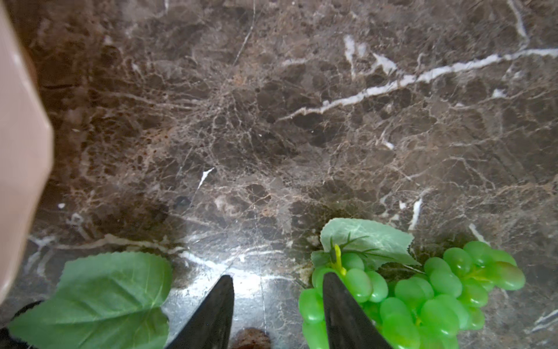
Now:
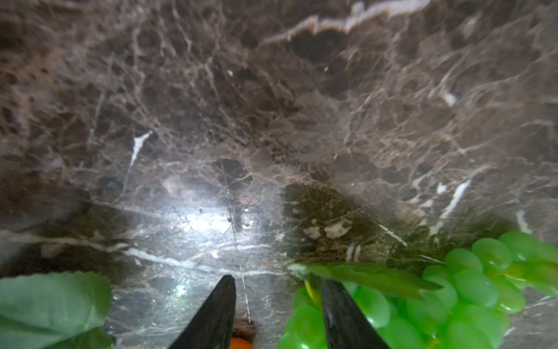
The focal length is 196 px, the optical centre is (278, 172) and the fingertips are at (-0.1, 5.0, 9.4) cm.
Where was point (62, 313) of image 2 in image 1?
[145, 286]
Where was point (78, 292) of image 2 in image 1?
[156, 271]
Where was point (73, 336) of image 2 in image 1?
[144, 310]
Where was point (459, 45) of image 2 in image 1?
[386, 117]
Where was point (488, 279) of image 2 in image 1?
[454, 275]
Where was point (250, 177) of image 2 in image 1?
[269, 196]
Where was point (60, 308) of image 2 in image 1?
[145, 281]
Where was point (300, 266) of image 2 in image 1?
[306, 271]
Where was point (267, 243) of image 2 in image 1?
[280, 249]
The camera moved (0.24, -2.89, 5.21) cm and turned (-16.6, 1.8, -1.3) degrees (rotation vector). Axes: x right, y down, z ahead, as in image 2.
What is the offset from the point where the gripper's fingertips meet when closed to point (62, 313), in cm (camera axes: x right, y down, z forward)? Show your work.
Same point in image 1: (145, 286)
Lens distortion: small
With the camera's turn undone = (145, 286) rotated by (16.6, -1.8, 1.3) degrees = (150, 218)
Shift in y = 218 - 313 = -95 px
Pixels from centre = 218 - 172 = 46 px
Depth = (focal length * move down - pixels from centre * move ahead) / shift = (196 * (-2.89) - 46 * 5.21) / (-95) = (-566.44 - 239.66) / (-95) = -806.1 / (-95) = 8.5 cm
Right of the camera ≈ -9.4 cm
Down from the camera ≈ 5.7 cm
From the fingertips = (right, down, depth) - fingertips = (-9.4, 5.7, 8.5) - (-0.1, 5.0, 9.4) = (-9.3, 0.7, -0.9) cm
If I closed now, would that point be between the fingertips? no
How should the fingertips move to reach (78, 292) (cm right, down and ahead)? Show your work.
Same point in image 1: (156, 271)
Lens distortion: small
With the camera's turn undone = (156, 271) rotated by (16.6, -1.8, 1.3) degrees = (158, 206)
Shift in y = 206 - 292 = -86 px
Pixels from centre = 206 - 172 = 34 px
Depth = (focal length * move down - pixels from centre * move ahead) / shift = (196 * (-2.89) - 34 * 5.21) / (-86) = (-566.44 - 177.14) / (-86) = -743.58 / (-86) = 8.6 cm
Right of the camera ≈ -8.9 cm
Down from the camera ≈ 5.0 cm
From the fingertips = (right, down, depth) - fingertips = (-8.9, 5.0, 8.6) - (-0.1, 5.0, 9.4) = (-8.8, 0.0, -0.8) cm
If I closed now, would that point be between the fingertips? no
